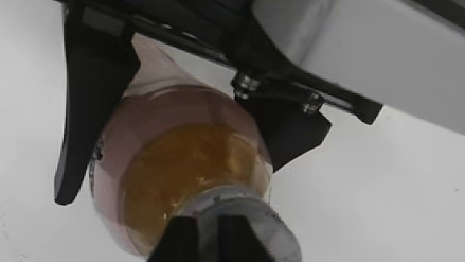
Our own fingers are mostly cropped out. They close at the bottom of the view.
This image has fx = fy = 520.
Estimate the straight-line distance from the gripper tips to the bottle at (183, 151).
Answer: 3.7 centimeters
